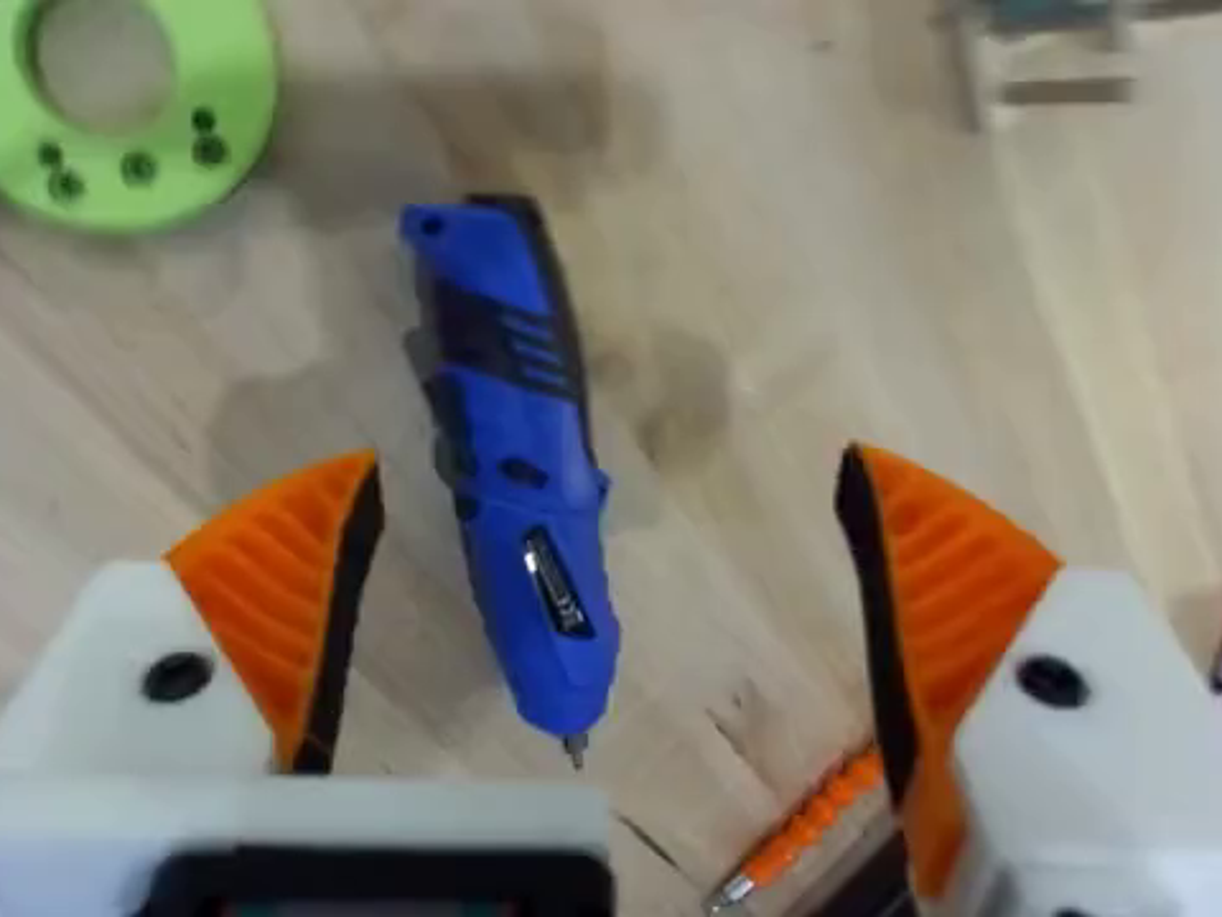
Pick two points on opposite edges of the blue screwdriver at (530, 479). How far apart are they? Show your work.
Actual span ≈ 5.0 cm
Edge pixels: (454, 495), (596, 466)
Span in the image = √((596 - 454)² + (495 - 466)²) = 145 px
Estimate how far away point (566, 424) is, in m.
0.297
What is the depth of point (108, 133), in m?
0.268
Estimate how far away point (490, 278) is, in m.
0.273
